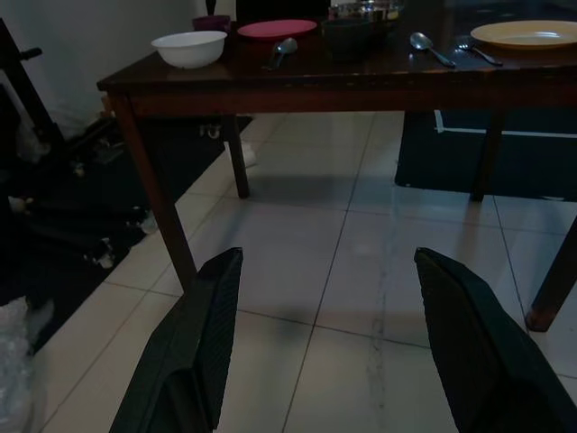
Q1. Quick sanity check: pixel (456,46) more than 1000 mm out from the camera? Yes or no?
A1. no

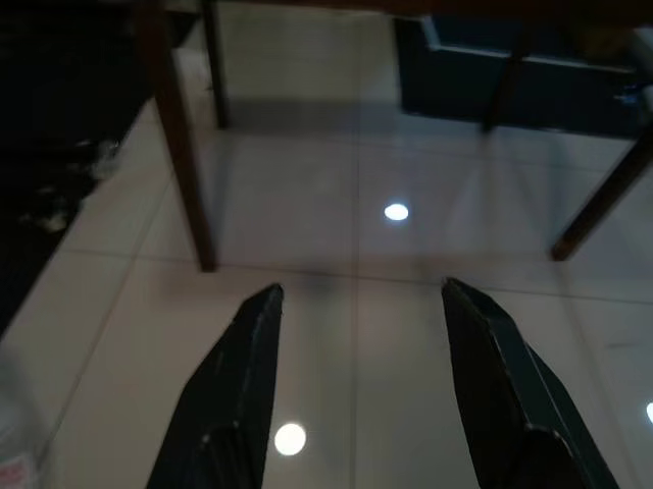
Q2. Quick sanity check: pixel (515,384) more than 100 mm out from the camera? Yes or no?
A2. no

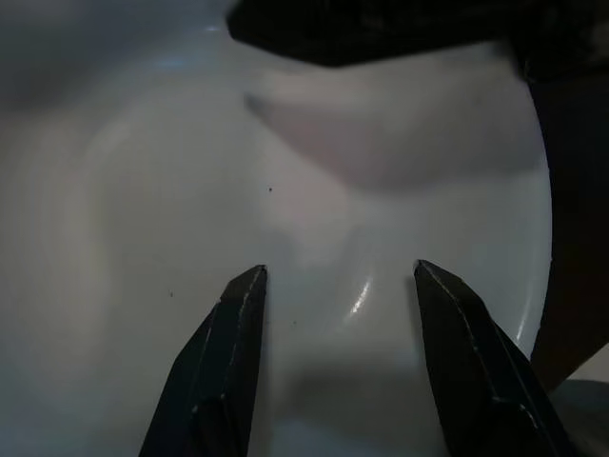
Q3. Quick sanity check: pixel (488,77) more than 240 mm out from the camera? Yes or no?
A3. no

